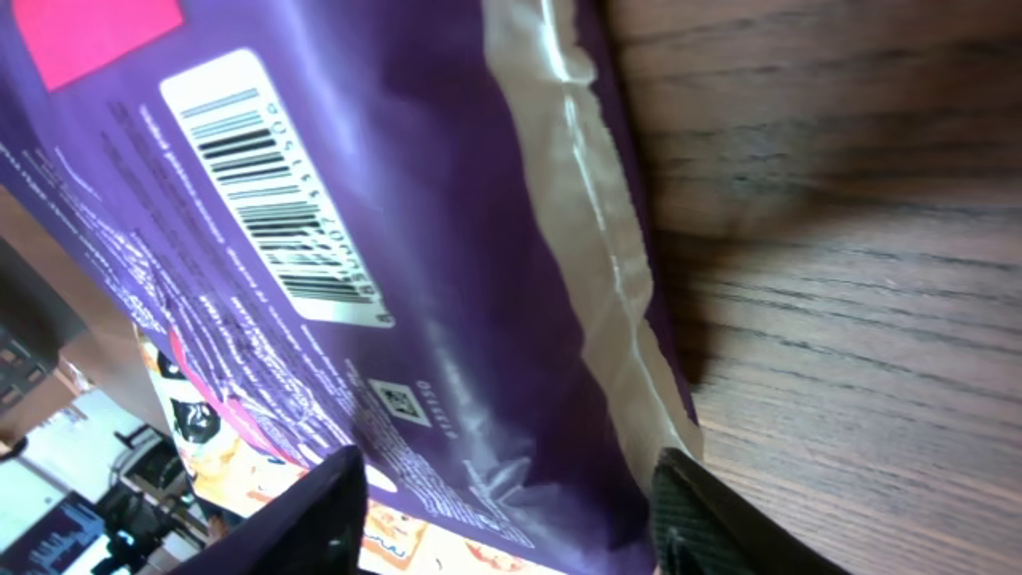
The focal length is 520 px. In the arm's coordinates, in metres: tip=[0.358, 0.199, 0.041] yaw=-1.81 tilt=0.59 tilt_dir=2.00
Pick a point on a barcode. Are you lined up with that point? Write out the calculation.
Barcode: at (221, 98)
Where the gripper would land: (505, 475)
Error right in the picture ≈ -0.037 m
Error up in the picture ≈ 0.064 m
Picture right, in the arm's axes = (cos(yaw), sin(yaw)) = (cos(-1.81), sin(-1.81)) = (-0.237, -0.972)
Picture up, in the arm's axes = (-sin(yaw), cos(yaw)) = (0.972, -0.237)
Move = error right × picture right + error up × picture up = -0.037 × (-0.237, -0.972) + 0.064 × (0.972, -0.237) = (0.071, 0.021) m
Target = tip + move = (0.358, 0.199) + (0.071, 0.021) = (0.429, 0.220) m
Distance to move = √(0.071² + 0.021²) = 0.074 m
Lined up (within 0.02 m)? 0.074 ≥ 0.02, so no
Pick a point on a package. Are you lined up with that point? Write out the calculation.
Package: at (328, 176)
Where the gripper would land: (505, 475)
Error right in the picture ≈ -0.023 m
Error up in the picture ≈ 0.058 m
Picture right, in the arm's axes = (cos(yaw), sin(yaw)) = (cos(-1.81), sin(-1.81)) = (-0.237, -0.972)
Picture up, in the arm's axes = (-sin(yaw), cos(yaw)) = (0.972, -0.237)
Move = error right × picture right + error up × picture up = -0.023 × (-0.237, -0.972) + 0.058 × (0.972, -0.237) = (0.062, 0.009) m
Target = tip + move = (0.358, 0.199) + (0.062, 0.009) = (0.420, 0.208) m
Distance to move = √(0.062² + 0.009²) = 0.063 m
Lined up (within 0.02 m)? 0.063 ≥ 0.02, so no
